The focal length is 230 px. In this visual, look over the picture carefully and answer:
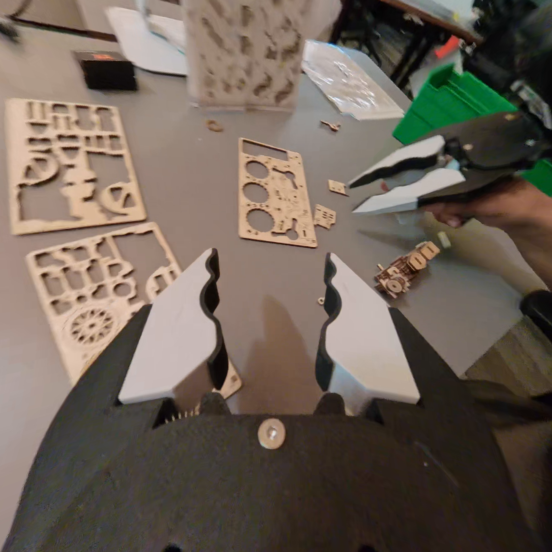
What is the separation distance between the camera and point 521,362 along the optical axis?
135.4 cm

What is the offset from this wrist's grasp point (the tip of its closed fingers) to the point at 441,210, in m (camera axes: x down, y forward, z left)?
(-0.059, 0.106, -0.184)

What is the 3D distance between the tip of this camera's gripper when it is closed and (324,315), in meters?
0.107

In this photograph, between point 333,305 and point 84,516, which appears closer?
point 84,516

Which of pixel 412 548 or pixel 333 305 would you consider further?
pixel 333 305

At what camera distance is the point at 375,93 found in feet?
1.811

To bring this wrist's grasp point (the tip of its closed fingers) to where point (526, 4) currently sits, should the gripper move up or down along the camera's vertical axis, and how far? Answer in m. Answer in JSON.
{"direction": "up", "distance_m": 2.199}

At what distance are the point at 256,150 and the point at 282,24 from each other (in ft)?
0.548

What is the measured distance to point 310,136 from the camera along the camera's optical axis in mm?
377

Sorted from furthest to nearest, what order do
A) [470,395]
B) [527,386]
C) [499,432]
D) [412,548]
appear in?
[527,386]
[499,432]
[470,395]
[412,548]

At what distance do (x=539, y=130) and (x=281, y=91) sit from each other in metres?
0.320

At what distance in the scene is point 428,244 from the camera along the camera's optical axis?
0.840 feet

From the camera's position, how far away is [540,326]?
0.327 meters

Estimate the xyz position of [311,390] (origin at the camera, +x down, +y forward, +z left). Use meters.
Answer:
(0.096, 0.194, -0.030)

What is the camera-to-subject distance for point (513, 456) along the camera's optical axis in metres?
0.182

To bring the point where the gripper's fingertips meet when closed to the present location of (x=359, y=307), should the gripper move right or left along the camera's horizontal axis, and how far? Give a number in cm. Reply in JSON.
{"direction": "right", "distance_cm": 3.3}

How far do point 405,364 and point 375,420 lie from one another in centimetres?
1.8

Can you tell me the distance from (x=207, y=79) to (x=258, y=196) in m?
0.168

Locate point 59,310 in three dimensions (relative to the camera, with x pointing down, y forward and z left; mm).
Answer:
(25, 164, 154)

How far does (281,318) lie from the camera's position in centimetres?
21.5

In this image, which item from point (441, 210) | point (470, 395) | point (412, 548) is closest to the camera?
point (412, 548)

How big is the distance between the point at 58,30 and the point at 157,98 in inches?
6.30

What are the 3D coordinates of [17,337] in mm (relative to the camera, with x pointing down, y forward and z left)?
(40, 151, 169)

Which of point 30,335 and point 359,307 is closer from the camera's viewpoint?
point 359,307

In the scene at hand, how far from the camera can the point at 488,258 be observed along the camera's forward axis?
37.5cm

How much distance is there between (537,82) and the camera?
0.165 m
